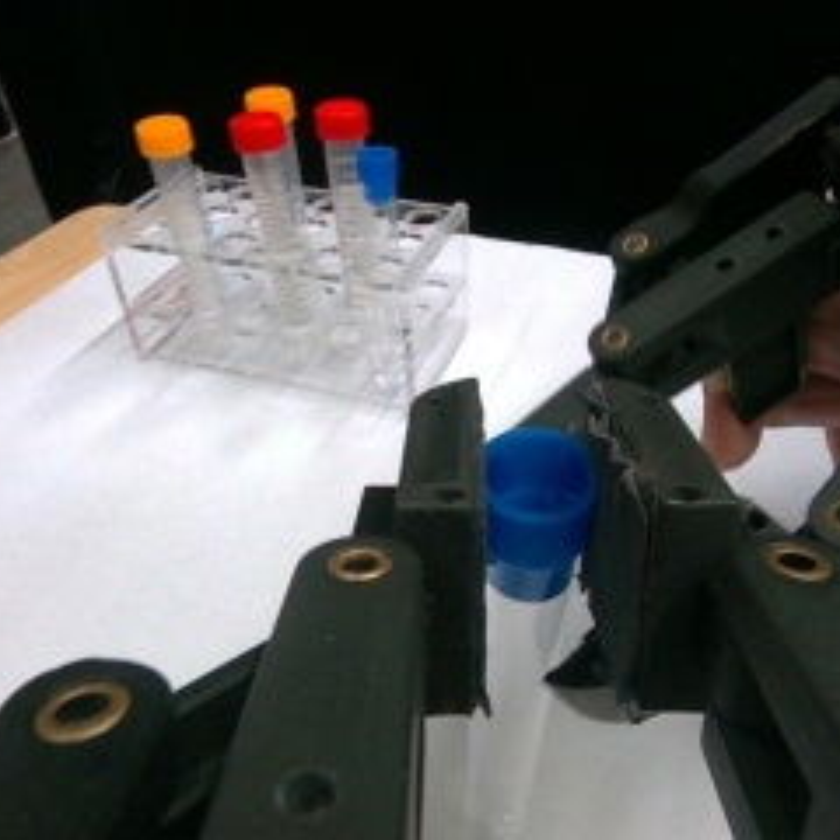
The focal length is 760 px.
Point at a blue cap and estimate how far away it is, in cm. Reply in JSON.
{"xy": [540, 470], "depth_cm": 10.7}
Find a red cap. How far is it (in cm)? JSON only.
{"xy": [341, 113], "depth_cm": 31.2}
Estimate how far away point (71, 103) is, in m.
1.282
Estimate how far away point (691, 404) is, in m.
0.355
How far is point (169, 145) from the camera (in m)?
0.314
